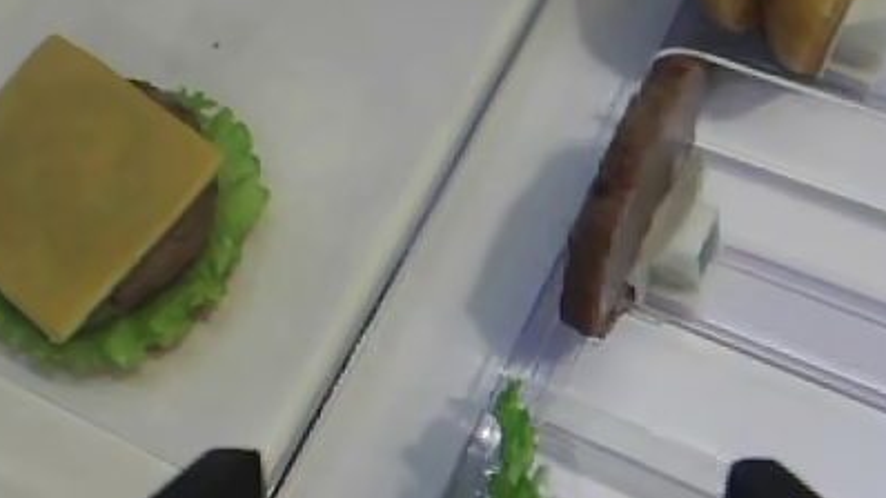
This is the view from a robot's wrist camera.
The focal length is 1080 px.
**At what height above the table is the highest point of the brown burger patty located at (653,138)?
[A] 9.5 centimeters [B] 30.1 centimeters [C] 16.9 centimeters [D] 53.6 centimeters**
A

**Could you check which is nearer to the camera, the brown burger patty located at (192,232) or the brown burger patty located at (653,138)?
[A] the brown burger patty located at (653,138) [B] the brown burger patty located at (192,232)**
A

